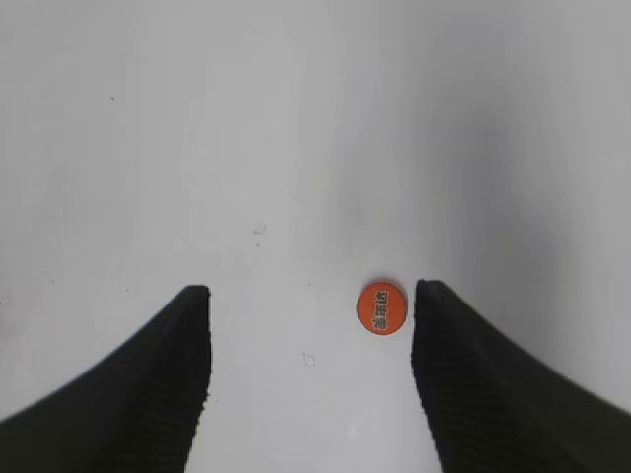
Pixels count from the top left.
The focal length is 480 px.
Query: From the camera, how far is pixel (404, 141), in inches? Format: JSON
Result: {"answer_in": 11}
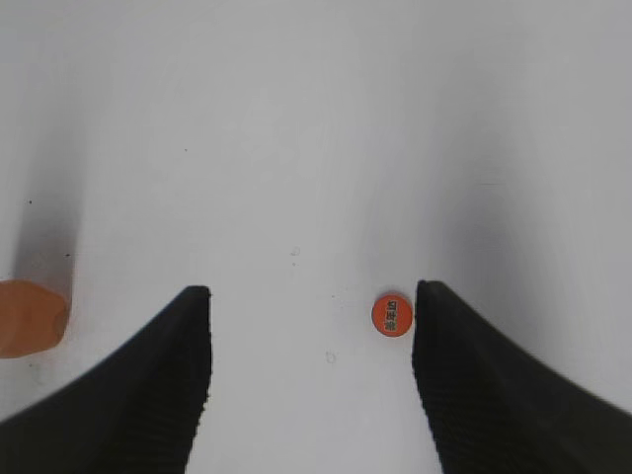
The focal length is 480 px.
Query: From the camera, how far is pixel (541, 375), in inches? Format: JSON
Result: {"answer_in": 3}
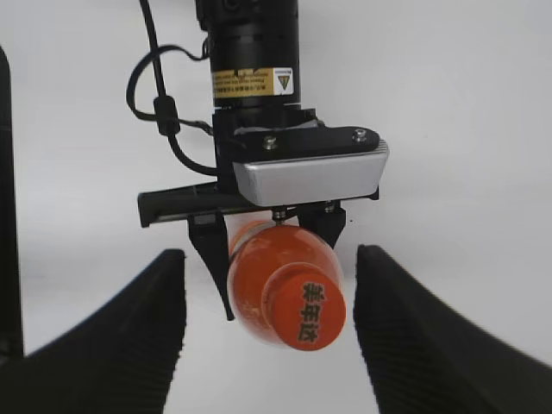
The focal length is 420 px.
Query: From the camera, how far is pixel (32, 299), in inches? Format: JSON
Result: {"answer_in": 14}
